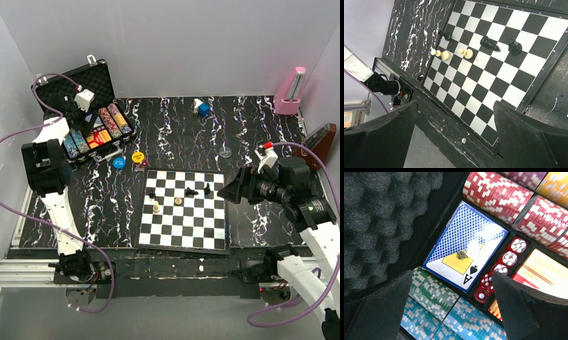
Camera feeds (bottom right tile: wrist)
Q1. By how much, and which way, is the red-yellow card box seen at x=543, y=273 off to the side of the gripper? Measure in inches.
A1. right: 4 inches

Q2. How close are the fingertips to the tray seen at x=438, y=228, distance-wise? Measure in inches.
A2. about 2 inches

